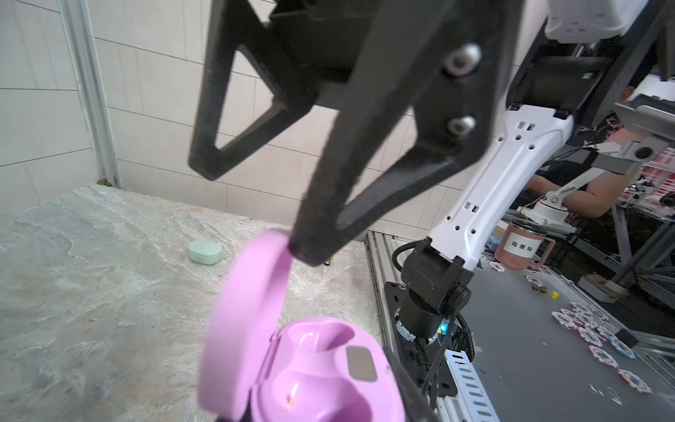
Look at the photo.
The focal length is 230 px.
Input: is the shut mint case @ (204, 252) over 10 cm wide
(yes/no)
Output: No.
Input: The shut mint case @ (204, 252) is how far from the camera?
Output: 43.3 cm.
